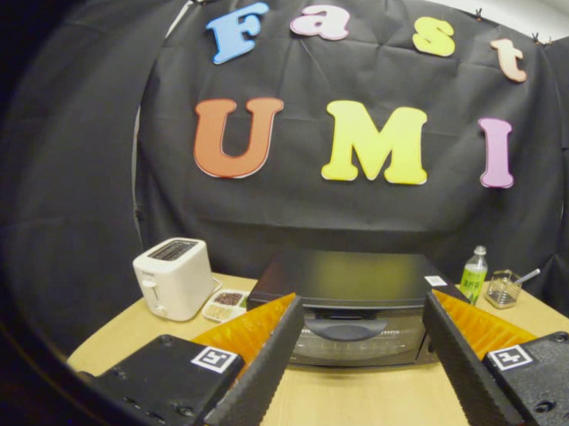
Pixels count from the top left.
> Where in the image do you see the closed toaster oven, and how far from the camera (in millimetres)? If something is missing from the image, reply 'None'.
(349, 306), 302 mm
